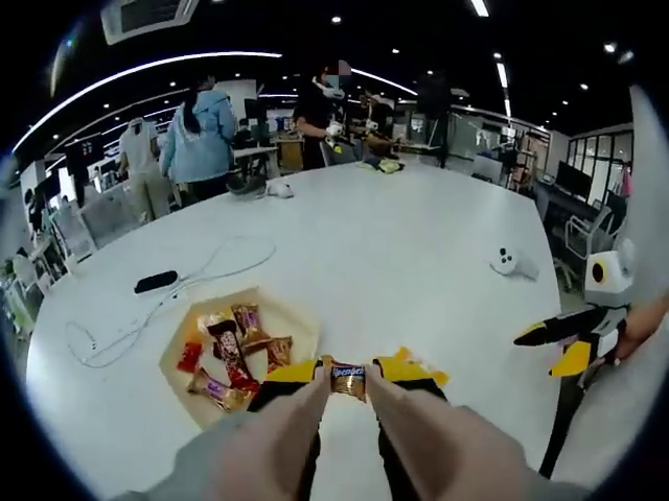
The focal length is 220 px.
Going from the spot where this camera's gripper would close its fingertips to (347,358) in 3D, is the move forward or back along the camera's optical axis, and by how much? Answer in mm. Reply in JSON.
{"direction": "forward", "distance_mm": 125}

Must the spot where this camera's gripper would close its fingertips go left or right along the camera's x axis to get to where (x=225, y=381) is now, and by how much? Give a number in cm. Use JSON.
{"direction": "left", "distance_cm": 13.5}

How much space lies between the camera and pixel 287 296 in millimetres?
340

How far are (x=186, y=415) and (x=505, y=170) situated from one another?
219.62 inches

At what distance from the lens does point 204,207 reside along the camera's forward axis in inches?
28.16

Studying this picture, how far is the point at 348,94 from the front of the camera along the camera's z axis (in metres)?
1.16

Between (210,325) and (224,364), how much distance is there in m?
0.05

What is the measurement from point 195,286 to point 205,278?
27mm

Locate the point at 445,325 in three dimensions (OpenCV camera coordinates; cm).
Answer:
(15.1, 10.0, 28.8)

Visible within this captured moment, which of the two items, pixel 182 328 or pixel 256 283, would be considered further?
pixel 256 283

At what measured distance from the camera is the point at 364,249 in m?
0.46

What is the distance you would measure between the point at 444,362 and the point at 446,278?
18.3 centimetres

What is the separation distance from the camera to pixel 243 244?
47.3 centimetres

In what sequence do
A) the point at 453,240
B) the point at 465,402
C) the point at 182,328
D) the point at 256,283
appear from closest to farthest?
the point at 465,402
the point at 182,328
the point at 256,283
the point at 453,240

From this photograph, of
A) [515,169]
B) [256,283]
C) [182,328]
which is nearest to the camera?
[182,328]

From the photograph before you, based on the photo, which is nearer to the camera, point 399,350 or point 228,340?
point 228,340

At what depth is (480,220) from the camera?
61.2 cm

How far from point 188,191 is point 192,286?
9.568ft

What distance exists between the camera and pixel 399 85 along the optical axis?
4.16 metres

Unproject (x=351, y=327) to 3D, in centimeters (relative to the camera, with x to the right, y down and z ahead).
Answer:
(1.3, 9.6, 29.2)

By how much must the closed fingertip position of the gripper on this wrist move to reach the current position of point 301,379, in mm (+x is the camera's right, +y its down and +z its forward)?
(-15, 2, -41)

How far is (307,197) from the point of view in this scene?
73.8 cm

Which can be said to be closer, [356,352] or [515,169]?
[356,352]

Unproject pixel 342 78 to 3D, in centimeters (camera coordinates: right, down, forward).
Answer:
(0.2, -112.6, 106.7)

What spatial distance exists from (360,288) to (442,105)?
5.204ft

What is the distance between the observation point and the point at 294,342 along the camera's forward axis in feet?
0.86

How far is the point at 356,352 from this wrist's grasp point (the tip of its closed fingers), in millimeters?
151
